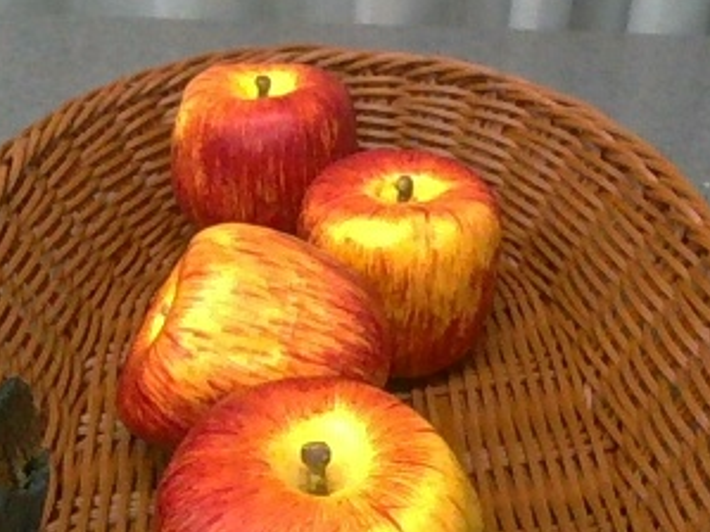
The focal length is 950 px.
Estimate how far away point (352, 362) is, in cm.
24.0
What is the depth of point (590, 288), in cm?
32.9
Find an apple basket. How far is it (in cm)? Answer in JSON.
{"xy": [632, 414], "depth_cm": 28.4}
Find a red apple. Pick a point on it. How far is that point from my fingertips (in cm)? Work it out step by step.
Where the fingertips would meet: pixel (417, 389), depth ≈ 10.2 cm
Red apple: pixel (257, 129), depth ≈ 32.4 cm
Forward = object depth − fingertip depth = 32.4 − 10.2 = 22.2 cm
Right of the fingertips ≈ -3.5 cm
Down from the fingertips ≈ -4.2 cm
Distance = √(forward² + right² + down²) = √(22.2² + (-3.5)² + (-4.2)²) = 22.9 cm
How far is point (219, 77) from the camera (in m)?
0.352
